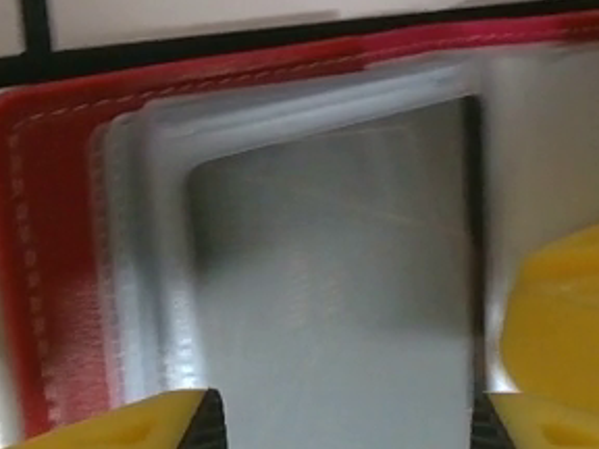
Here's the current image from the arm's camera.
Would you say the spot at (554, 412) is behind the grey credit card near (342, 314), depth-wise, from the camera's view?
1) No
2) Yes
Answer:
1)
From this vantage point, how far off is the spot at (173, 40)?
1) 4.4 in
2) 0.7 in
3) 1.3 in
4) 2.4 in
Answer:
1)
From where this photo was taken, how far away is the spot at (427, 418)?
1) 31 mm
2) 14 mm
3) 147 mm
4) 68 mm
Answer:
3)
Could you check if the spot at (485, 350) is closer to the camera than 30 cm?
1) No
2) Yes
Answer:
2)
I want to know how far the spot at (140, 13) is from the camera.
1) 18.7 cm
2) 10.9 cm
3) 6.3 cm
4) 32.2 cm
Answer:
2)
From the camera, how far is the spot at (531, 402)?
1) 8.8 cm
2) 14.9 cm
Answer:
1)
